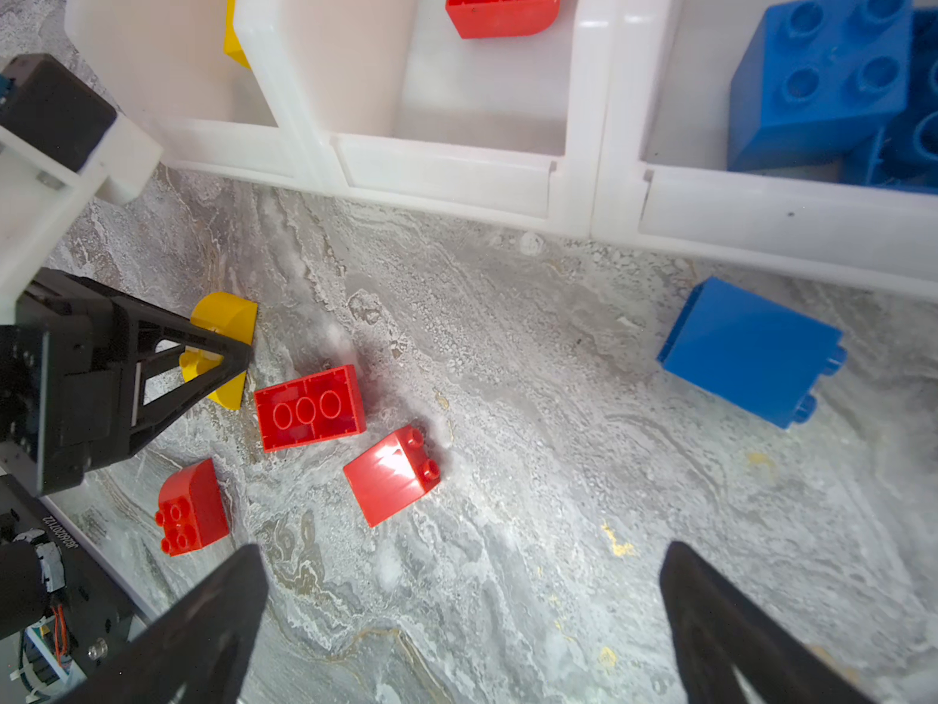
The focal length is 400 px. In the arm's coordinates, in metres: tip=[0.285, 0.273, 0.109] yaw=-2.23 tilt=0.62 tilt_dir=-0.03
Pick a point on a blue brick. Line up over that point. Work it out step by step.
Blue brick: at (931, 164)
Spot straight below the gripper: (537, 459)
Gap right in the image ≈ 0.120 m
Gap up in the image ≈ 0.097 m
Image right, in the arm's axes = (cos(yaw), sin(yaw)) = (cos(-2.23), sin(-2.23)) = (-0.612, -0.790)
Image up, in the arm's axes = (-sin(yaw), cos(yaw)) = (0.790, -0.612)
Move = gap right × image right + gap up × image up = 0.120 × (-0.612, -0.790) + 0.097 × (0.790, -0.612) = (0.003, -0.154) m
New position = tip + move = (0.285, 0.273) + (0.003, -0.154) = (0.288, 0.119) m
Length of the move = √(0.003² + (-0.154)²) = 0.154 m
Lined up before the move (within 0.02 m)? 0.154 ≥ 0.02, so no
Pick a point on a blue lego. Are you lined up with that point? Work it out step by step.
Blue lego: at (749, 349)
Spot straight below the gripper: (537, 459)
Gap right in the image ≈ 0.074 m
Gap up in the image ≈ 0.047 m
Image right, in the arm's axes = (cos(yaw), sin(yaw)) = (cos(-2.23), sin(-2.23)) = (-0.612, -0.790)
Image up, in the arm's axes = (-sin(yaw), cos(yaw)) = (0.790, -0.612)
Move = gap right × image right + gap up × image up = 0.074 × (-0.612, -0.790) + 0.047 × (0.790, -0.612) = (-0.008, -0.087) m
New position = tip + move = (0.285, 0.273) + (-0.008, -0.087) = (0.277, 0.186) m
Length of the move = √((-0.008)² + (-0.087)²) = 0.087 m
Lined up (within 0.02 m)? 0.087 ≥ 0.02, so no
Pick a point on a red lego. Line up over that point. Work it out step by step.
Red lego: at (310, 409)
Spot straight below the gripper: (537, 459)
Gap right in the image ≈ -0.114 m
Gap up in the image ≈ 0.018 m
Image right, in the arm's axes = (cos(yaw), sin(yaw)) = (cos(-2.23), sin(-2.23)) = (-0.612, -0.790)
Image up, in the arm's axes = (-sin(yaw), cos(yaw)) = (0.790, -0.612)
Move = gap right × image right + gap up × image up = -0.114 × (-0.612, -0.790) + 0.018 × (0.790, -0.612) = (0.084, 0.079) m
New position = tip + move = (0.285, 0.273) + (0.084, 0.079) = (0.369, 0.352) m
Length of the move = √(0.084² + 0.079²) = 0.115 m
Lined up before the move (within 0.02 m)? 0.115 ≥ 0.02, so no
